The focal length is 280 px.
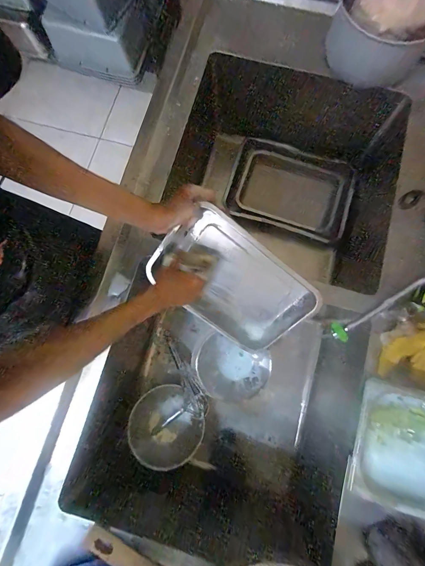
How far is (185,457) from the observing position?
2.467 ft

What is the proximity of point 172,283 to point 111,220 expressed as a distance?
16.6cm

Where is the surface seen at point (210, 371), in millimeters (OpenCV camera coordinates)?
(-3, 252, 811)

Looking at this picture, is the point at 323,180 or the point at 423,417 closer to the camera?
the point at 423,417

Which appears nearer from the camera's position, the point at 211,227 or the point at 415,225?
the point at 211,227

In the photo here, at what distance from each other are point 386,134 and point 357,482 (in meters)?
0.811

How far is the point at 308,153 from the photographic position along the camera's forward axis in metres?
0.873

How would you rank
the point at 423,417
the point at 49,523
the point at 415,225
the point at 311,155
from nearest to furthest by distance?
1. the point at 423,417
2. the point at 49,523
3. the point at 415,225
4. the point at 311,155

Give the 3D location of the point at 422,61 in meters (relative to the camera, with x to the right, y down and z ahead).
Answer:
(0.520, -0.548, 0.653)

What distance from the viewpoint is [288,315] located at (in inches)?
23.19

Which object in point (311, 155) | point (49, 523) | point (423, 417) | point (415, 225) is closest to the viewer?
point (423, 417)

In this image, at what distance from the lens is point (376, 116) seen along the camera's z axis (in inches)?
28.09

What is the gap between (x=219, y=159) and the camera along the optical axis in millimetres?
954

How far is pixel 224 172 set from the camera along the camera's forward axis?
3.183 ft

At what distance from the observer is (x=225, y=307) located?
620 mm

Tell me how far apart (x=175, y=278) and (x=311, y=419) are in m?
0.599

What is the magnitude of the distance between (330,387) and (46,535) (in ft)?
2.328

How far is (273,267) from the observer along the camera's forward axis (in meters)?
0.548

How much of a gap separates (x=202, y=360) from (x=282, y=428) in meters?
0.303

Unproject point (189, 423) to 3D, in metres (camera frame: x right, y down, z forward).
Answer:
(-0.064, 0.404, 0.827)

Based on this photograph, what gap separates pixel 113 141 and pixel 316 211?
1266 millimetres

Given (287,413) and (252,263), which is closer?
(252,263)

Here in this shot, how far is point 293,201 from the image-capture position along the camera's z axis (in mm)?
975
